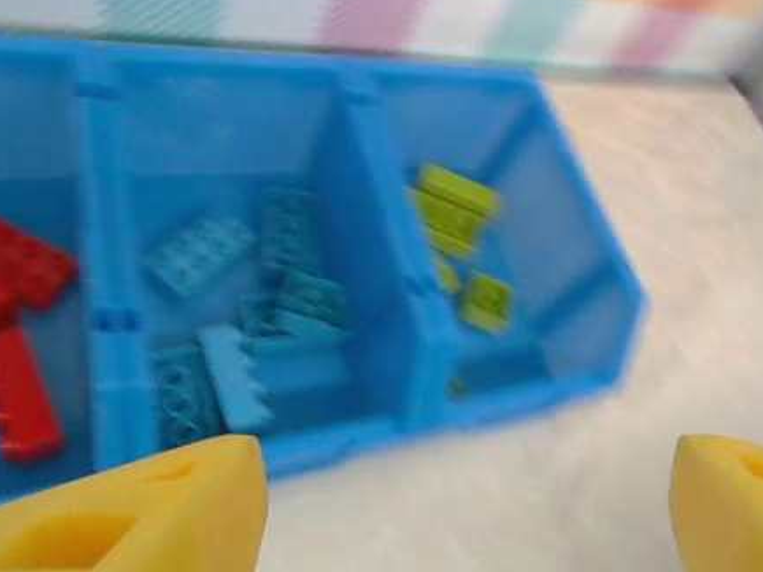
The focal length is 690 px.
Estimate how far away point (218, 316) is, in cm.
43.7
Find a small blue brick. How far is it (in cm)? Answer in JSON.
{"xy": [204, 248], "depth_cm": 44.0}
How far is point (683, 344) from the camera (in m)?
0.594
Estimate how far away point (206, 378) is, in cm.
39.1
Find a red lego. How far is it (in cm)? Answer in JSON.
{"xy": [21, 411], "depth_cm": 33.8}
